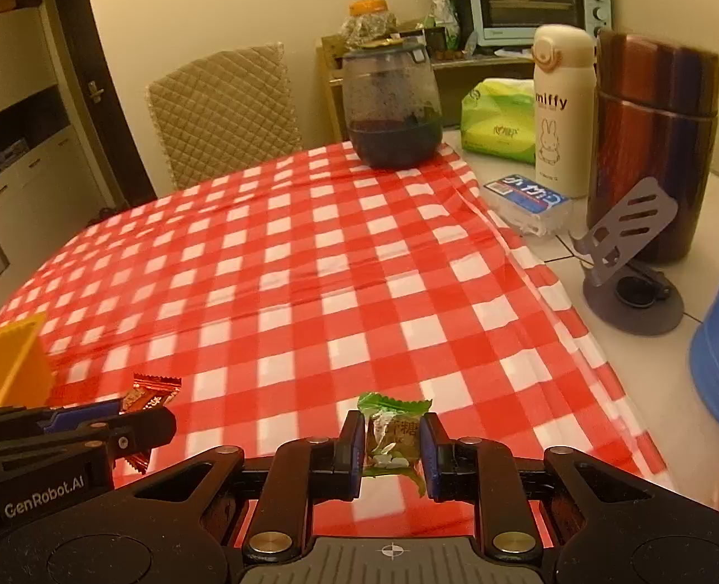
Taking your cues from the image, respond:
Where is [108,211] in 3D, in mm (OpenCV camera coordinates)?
(-1958, -649, 2773)

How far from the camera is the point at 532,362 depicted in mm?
253

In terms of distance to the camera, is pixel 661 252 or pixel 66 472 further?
pixel 661 252

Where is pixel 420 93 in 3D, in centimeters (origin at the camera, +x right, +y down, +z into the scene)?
(7.1, -24.7, 46.8)

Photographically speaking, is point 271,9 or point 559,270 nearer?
point 559,270

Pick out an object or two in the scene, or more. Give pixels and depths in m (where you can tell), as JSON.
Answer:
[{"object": "dark jar", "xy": [393, 105], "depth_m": 0.472}, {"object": "green-wrapped candy", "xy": [393, 439], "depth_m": 0.124}, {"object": "yellow box", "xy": [1, 367]}]

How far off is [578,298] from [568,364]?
75 mm

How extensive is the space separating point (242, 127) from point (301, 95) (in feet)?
0.905

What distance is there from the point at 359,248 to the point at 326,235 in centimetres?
5.3

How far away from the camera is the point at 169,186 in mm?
1452

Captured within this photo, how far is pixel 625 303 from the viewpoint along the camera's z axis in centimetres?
27.3

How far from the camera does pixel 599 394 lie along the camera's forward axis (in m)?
0.221

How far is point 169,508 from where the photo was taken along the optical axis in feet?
0.200

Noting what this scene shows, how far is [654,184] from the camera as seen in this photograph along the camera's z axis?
233 millimetres

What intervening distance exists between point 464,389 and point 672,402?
0.465 feet

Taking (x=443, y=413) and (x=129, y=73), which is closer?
(x=443, y=413)

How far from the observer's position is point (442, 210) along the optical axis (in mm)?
419

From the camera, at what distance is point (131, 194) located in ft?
9.942
